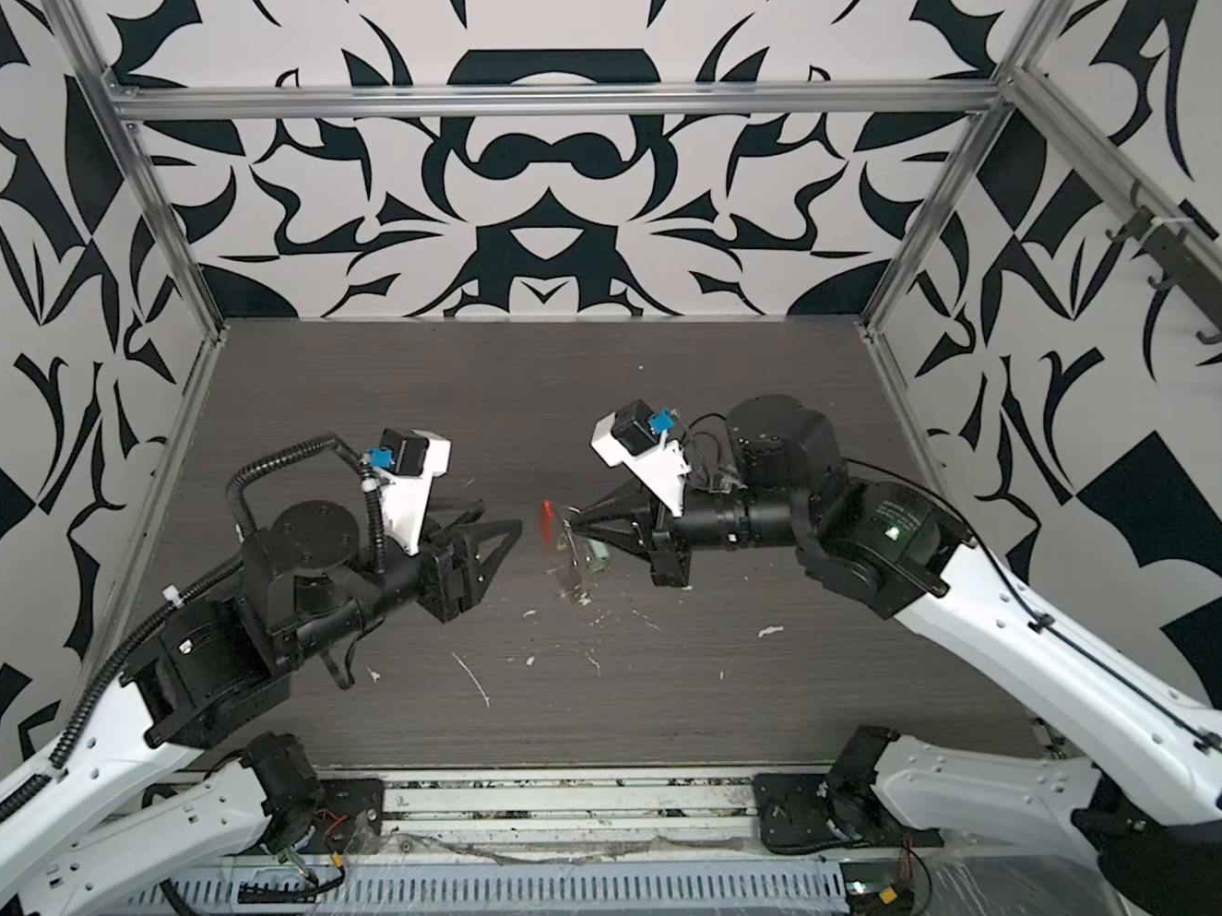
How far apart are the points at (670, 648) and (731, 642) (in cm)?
7.7
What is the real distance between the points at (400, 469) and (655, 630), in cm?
51.6
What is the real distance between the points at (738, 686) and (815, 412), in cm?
49.9
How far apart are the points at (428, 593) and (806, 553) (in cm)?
28.3
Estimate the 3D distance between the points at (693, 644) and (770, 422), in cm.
48.0
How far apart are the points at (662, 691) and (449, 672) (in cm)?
25.9
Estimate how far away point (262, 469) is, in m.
0.393
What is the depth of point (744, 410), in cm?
51.1
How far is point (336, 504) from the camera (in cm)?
47.6
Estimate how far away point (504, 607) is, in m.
0.907
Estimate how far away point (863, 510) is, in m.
0.492
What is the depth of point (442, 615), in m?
0.538
